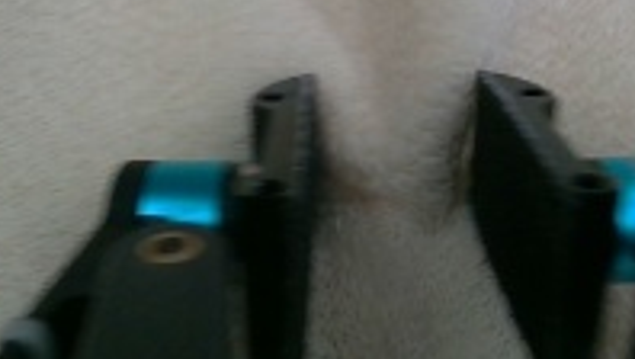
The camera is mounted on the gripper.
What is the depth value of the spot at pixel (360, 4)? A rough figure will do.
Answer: 12 centimeters
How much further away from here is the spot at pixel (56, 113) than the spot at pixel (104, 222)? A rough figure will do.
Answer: 5 centimeters
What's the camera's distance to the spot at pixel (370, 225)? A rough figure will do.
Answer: 11 centimeters
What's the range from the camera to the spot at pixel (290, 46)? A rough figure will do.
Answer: 13 centimeters
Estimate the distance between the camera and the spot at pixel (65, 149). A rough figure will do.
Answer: 12 centimeters
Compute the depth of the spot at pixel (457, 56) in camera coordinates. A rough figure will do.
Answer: 11 centimeters
